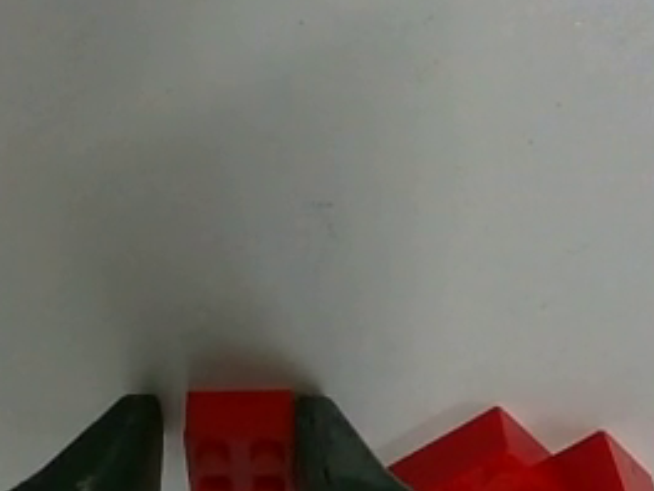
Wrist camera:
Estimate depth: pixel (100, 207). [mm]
127

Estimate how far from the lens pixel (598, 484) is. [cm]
15.0

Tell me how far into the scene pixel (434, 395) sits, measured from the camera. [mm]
150

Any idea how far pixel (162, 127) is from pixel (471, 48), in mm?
39

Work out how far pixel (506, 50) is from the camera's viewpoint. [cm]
11.7

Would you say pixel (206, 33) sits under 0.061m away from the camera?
Nope

